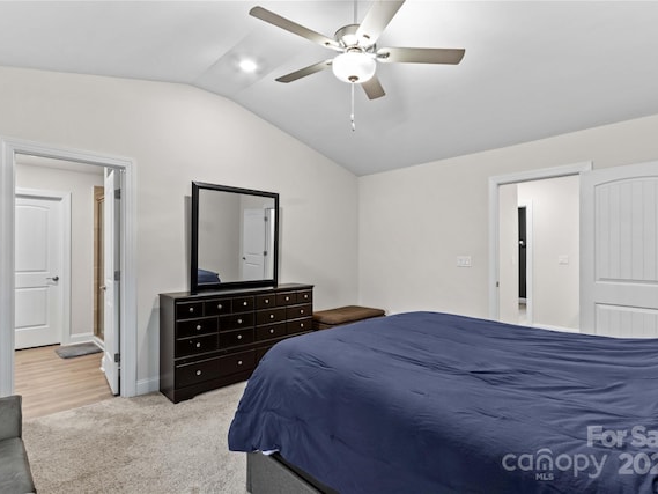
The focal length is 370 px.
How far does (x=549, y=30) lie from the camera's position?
237cm

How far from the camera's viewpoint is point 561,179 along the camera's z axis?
17.7ft

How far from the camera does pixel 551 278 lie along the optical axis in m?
5.52

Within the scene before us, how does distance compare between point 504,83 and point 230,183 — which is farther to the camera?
point 230,183

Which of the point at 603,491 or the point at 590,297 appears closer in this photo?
the point at 603,491

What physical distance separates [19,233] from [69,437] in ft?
11.6

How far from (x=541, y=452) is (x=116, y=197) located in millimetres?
3658

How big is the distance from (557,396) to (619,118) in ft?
9.60

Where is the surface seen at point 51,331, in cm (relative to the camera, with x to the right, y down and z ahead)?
(-382, 116, 511)

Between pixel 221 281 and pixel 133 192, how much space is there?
1.17 metres

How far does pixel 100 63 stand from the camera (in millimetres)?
2943

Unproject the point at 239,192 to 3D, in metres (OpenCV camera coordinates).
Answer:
(-0.96, -0.58, 3.95)

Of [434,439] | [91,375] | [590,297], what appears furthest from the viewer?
[91,375]

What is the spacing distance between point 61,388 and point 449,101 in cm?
456

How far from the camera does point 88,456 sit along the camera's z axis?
2.37m

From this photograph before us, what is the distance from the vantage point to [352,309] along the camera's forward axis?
4.94 metres

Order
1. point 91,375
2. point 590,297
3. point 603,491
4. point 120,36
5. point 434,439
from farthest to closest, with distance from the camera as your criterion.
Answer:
point 91,375, point 590,297, point 120,36, point 434,439, point 603,491

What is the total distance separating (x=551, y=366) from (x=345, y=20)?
2.50m

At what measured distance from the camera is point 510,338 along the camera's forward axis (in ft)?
6.85

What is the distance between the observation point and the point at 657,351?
1.72 m

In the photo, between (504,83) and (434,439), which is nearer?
(434,439)

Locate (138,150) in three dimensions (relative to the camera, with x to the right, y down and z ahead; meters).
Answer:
(-1.74, -0.88, 3.37)

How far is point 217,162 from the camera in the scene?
153 inches
